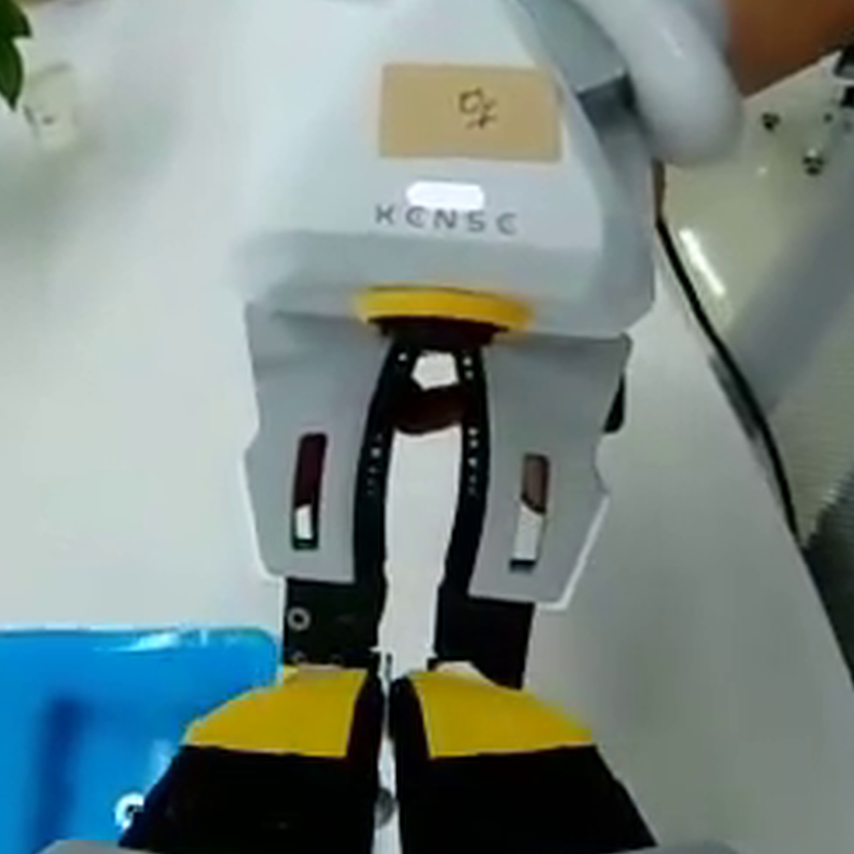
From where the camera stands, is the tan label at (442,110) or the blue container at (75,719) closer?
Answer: tan label
